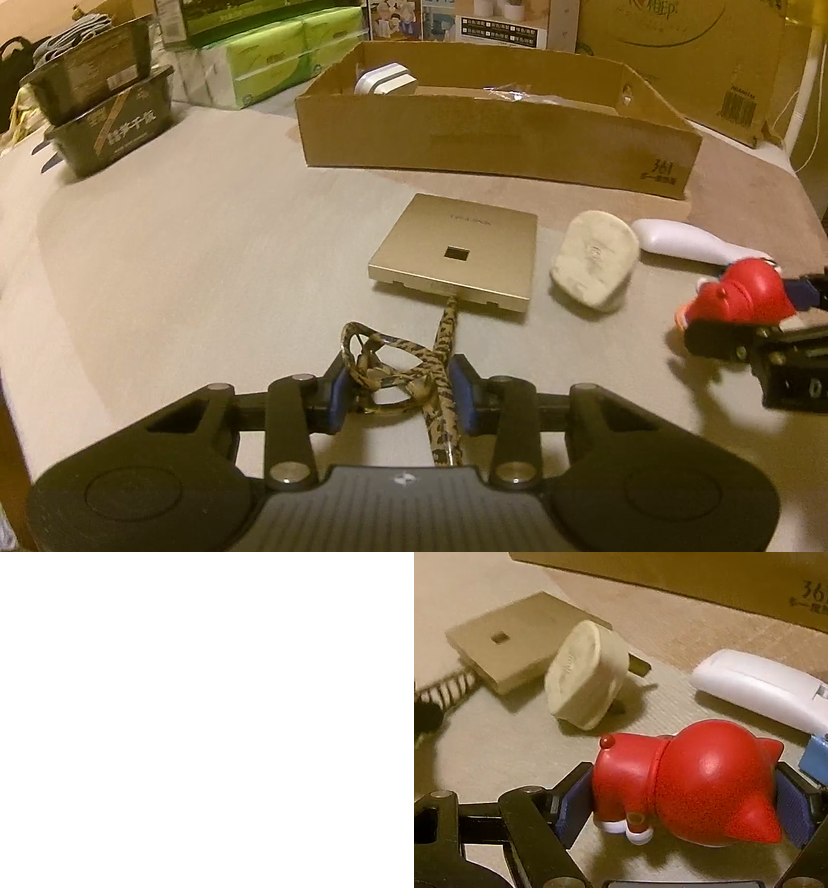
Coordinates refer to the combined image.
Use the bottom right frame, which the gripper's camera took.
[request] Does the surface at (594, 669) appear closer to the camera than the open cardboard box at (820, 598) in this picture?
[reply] Yes.
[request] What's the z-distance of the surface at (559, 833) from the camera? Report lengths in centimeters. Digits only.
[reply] 9.9
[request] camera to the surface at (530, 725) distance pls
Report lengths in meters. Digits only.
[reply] 0.226
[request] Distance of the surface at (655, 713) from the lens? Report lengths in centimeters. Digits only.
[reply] 21.6
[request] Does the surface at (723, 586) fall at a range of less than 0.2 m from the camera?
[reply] No.
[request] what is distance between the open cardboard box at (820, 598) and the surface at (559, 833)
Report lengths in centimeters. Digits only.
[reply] 20.5
